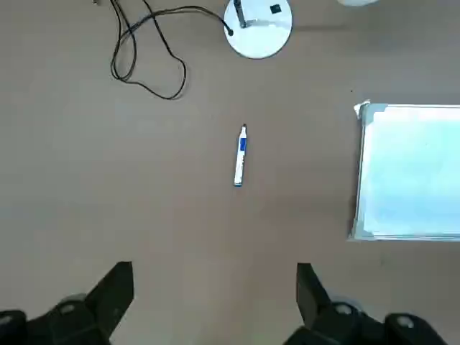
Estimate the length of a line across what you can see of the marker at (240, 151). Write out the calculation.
True size ~ 13.7 cm
Opposite edges: (237, 186), (244, 123)
Size in pixels = sqrt((244 - 237)**2 + (186 - 123)**2) = 63 px
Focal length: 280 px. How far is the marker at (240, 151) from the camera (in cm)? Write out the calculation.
Depth = focal length * true size / size in pixels = 280 * 13.7 / 63 = 60.9 cm
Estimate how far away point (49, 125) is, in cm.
61.8
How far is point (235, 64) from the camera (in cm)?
58.5
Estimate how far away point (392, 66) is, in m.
0.572
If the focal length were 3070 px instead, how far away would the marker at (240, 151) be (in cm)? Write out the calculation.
Depth = focal length * true size / size in pixels = 3070 * 13.7 / 63 = 667.6 cm
